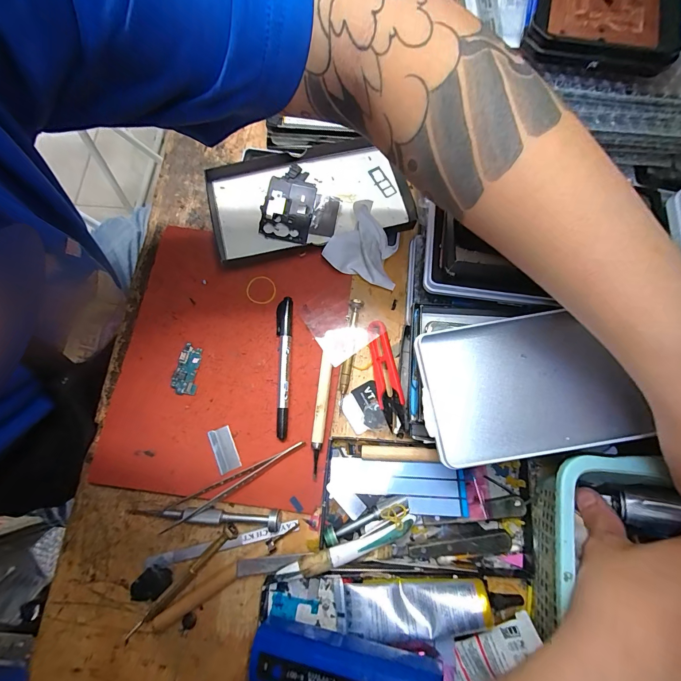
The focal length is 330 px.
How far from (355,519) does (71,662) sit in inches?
9.43

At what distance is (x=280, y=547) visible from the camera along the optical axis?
276 millimetres

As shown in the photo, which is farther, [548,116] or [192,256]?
[192,256]

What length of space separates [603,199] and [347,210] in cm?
22.9

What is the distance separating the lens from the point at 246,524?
0.281m

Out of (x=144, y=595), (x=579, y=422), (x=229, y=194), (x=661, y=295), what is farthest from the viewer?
(x=229, y=194)

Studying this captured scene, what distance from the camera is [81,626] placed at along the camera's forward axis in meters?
0.257

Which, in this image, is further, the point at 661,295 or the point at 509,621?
the point at 509,621

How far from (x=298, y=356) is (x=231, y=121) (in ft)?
0.618

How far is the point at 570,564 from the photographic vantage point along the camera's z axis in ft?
0.688

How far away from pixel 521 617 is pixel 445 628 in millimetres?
60

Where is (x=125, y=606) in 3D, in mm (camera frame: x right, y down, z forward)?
(-171, 211, 262)

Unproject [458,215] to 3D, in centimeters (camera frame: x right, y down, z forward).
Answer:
(6.9, -7.3, 19.3)

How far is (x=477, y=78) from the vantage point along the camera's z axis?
0.496 feet

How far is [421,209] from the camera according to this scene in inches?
12.74

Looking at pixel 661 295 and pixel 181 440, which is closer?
pixel 661 295

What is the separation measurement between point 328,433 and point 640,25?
350 mm

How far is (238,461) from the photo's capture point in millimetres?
287

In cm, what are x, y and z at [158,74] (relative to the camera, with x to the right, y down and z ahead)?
(-8.8, -12.9, 16.0)

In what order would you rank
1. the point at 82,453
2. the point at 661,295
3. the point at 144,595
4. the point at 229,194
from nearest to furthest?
the point at 661,295, the point at 144,595, the point at 82,453, the point at 229,194

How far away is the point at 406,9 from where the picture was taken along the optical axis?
154mm

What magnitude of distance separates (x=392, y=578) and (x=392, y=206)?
337 millimetres

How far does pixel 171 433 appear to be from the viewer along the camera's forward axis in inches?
11.49
